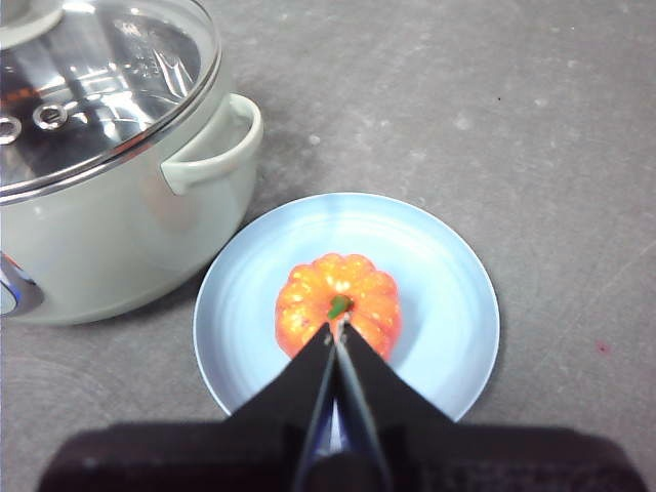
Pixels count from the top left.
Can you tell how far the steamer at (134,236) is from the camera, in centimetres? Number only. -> 27
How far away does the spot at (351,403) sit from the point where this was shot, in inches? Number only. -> 4
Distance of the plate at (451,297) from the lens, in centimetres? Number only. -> 33
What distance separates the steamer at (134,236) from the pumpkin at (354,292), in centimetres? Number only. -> 13
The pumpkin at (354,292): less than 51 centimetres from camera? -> Yep.
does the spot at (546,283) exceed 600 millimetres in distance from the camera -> Nope.
